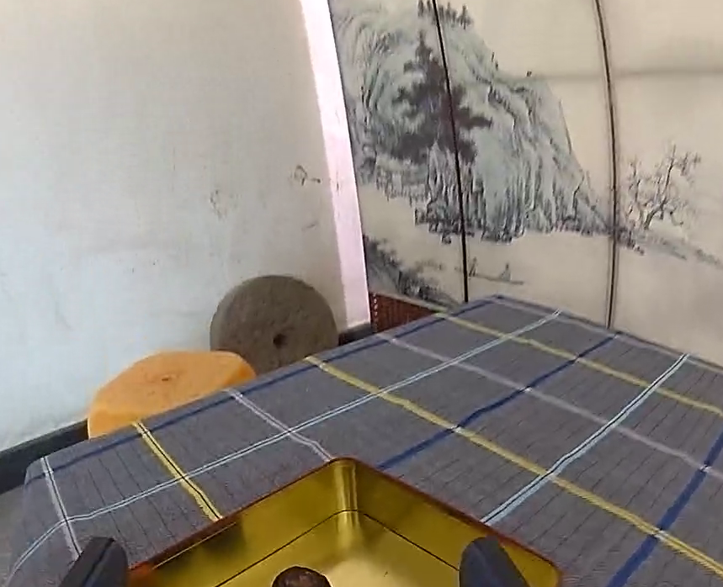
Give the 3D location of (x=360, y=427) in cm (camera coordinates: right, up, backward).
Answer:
(0.0, -12.2, -46.4)

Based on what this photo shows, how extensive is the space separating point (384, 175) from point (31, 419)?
1.434 m

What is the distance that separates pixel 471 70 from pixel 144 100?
985 mm

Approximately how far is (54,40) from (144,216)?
0.678 meters

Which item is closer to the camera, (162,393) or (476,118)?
(162,393)

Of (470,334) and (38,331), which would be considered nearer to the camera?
(470,334)

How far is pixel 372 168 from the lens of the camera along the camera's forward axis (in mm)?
1764

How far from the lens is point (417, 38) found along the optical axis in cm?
143.3

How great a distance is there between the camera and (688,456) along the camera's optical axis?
1.233 ft

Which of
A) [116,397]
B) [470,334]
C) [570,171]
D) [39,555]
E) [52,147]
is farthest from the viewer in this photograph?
[52,147]

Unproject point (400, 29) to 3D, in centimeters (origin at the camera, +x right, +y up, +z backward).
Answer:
(14.2, 82.7, -146.7)

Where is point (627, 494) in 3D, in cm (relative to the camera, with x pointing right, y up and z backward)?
(20.9, -14.0, -33.9)

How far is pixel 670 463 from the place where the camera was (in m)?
0.368

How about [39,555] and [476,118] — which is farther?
[476,118]

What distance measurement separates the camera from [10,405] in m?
1.373

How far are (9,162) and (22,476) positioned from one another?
1042 millimetres

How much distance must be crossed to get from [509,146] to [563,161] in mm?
167

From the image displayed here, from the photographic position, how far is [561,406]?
47.6 centimetres

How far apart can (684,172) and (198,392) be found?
3.466ft

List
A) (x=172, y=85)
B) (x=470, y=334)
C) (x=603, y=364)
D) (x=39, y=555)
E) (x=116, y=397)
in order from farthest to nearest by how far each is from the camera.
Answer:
(x=172, y=85) > (x=116, y=397) > (x=470, y=334) > (x=603, y=364) > (x=39, y=555)

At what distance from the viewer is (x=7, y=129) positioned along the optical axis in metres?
1.254

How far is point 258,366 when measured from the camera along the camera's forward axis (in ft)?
5.703

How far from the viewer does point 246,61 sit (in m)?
1.655
